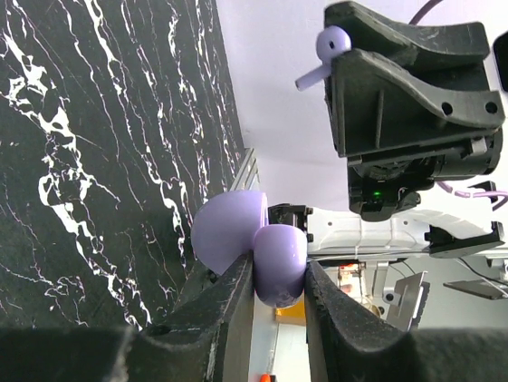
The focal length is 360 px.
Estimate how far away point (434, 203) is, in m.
0.425
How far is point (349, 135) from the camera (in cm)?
21.1
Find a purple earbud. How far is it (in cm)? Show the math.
Location: (332, 41)
Endpoints: (297, 88), (343, 30)
Size in the image = √((343 - 297)² + (88 - 30)²) = 74 px
Actual size ≈ 3.3 cm
Distance from the camera = focal length × actual size / size in the image = 360 × 3.3 / 74 = 16.1 cm
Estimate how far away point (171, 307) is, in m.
0.418
